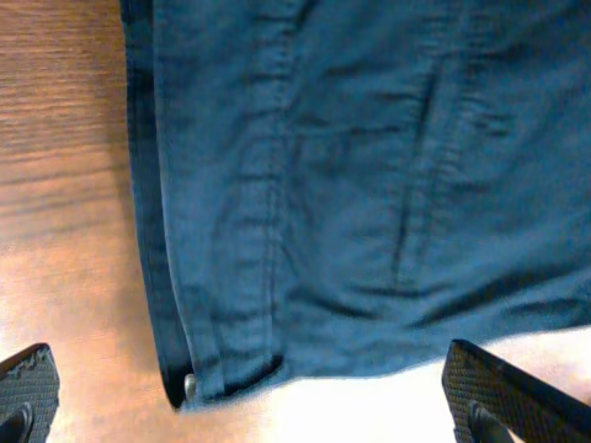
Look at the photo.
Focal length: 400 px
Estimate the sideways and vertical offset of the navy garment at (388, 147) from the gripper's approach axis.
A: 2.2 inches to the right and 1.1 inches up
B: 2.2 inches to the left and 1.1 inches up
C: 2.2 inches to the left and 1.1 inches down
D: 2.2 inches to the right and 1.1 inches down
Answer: A: 2.2 inches to the right and 1.1 inches up
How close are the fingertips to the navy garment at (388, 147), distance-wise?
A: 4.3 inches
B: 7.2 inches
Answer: A: 4.3 inches
